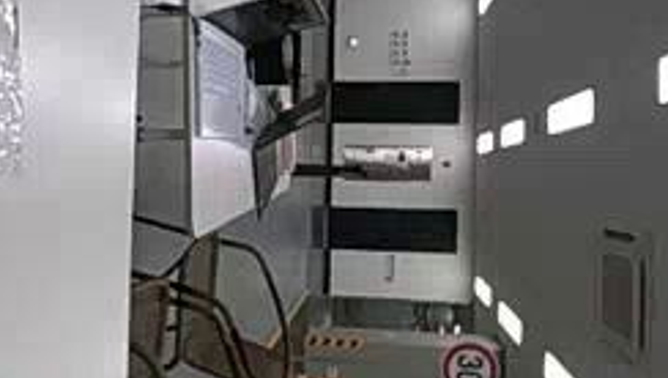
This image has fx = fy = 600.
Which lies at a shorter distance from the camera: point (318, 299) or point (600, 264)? point (600, 264)
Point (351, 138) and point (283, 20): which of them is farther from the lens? point (351, 138)
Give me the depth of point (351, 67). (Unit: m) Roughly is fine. 7.8 m
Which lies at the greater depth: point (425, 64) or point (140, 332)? point (425, 64)
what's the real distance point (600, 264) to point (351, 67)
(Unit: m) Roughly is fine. 4.4 m
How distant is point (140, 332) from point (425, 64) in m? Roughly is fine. 6.7 m
